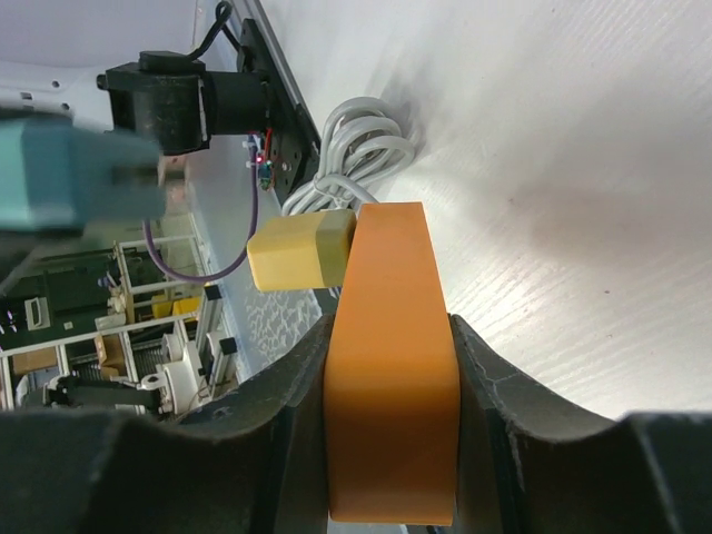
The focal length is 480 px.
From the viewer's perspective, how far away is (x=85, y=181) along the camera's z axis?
0.429 feet

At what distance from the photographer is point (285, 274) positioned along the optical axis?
0.222m

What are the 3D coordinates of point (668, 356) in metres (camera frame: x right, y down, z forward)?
(0.130, 0.037, 0.188)

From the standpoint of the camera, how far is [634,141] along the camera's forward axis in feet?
0.614

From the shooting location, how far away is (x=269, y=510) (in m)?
0.067

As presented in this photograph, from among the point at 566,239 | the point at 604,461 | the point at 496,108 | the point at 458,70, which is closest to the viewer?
the point at 604,461

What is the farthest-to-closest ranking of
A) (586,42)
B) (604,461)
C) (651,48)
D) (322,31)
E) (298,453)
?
(322,31)
(586,42)
(651,48)
(298,453)
(604,461)

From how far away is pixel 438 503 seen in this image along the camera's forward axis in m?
0.107

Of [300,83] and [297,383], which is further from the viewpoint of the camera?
[300,83]

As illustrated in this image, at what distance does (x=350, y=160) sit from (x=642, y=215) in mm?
193

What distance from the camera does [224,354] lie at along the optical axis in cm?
85.9

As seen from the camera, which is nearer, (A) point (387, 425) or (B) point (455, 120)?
(A) point (387, 425)

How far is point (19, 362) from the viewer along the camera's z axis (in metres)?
3.378

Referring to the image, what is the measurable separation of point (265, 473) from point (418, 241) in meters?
0.128

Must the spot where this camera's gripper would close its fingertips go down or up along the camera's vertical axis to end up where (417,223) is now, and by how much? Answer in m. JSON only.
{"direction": "up", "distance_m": 0.036}

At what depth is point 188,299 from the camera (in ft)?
15.098

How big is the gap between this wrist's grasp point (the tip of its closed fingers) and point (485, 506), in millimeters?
75

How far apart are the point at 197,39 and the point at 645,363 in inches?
30.36

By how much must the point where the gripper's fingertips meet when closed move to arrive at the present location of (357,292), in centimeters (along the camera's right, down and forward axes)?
(-1.1, -1.0, -0.6)

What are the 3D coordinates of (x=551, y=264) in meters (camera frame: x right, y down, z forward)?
(0.099, -0.001, 0.235)

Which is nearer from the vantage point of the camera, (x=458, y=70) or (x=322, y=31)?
(x=458, y=70)

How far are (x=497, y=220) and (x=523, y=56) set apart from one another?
85mm

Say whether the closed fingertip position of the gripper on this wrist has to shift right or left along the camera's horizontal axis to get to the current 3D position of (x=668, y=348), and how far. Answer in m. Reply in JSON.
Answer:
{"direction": "right", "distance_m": 0.118}

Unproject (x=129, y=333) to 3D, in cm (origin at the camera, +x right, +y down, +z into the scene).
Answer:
(-172.6, 50.9, 383.8)

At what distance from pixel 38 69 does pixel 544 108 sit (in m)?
0.425

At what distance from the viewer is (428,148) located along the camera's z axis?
0.307 meters
